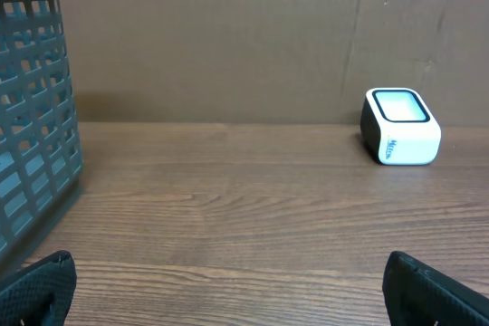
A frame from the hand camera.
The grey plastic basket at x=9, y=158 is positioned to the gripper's left.
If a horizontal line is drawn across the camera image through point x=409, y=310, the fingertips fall above it.
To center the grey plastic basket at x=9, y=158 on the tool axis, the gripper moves 20 centimetres left and 4 centimetres down.
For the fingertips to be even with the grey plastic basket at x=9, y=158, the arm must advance 17 centimetres.
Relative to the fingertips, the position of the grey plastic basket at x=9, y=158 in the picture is higher.
